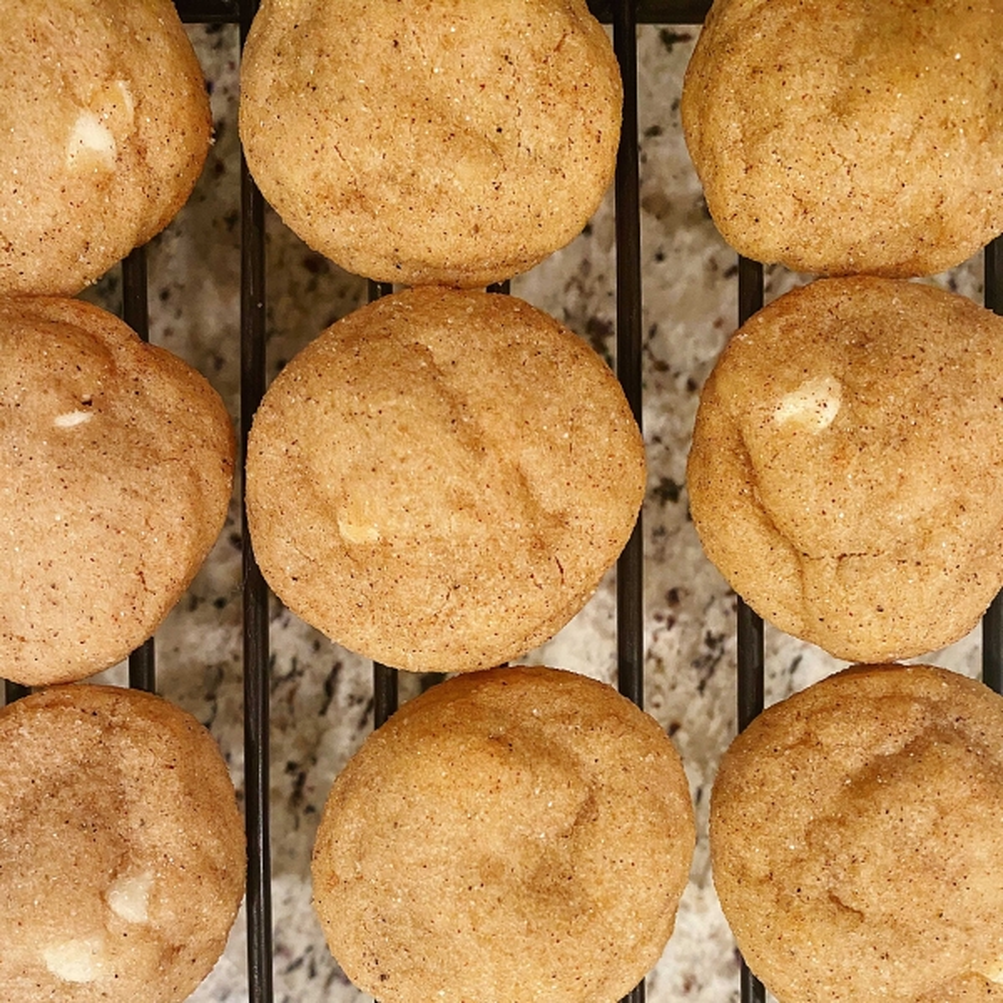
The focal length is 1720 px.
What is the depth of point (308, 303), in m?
0.33
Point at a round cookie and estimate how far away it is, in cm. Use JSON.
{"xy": [442, 478], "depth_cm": 26.9}
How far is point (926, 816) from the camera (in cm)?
27.7
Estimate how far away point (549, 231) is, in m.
0.28
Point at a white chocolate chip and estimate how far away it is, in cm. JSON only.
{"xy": [811, 403], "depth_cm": 27.5}
